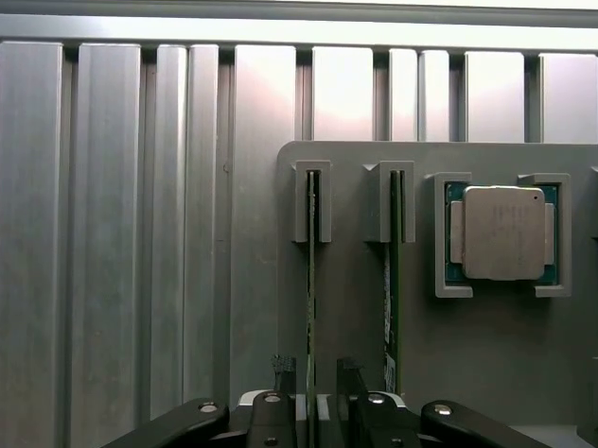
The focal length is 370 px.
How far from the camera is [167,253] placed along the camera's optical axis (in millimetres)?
187

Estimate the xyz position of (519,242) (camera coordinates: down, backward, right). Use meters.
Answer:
(0.008, -0.169, 0.101)

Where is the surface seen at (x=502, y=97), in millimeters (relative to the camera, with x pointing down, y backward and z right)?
(-66, -193, 106)

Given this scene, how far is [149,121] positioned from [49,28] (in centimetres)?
6.8

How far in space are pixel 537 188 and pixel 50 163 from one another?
0.237 meters

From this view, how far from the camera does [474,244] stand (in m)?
0.169

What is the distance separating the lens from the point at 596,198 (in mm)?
186

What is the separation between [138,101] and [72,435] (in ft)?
0.563

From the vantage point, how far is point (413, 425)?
0.085 m

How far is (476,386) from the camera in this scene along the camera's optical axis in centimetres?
18.1

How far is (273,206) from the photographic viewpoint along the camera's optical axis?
187 mm

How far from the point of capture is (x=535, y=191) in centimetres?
17.0

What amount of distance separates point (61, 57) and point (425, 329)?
0.749ft

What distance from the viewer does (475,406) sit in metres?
0.181

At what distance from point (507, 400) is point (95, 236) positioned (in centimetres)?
22.1

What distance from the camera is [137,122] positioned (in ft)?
0.617

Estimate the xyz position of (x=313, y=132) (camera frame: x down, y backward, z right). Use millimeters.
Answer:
(-46, -190, 7)

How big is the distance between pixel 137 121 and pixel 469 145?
0.168 metres
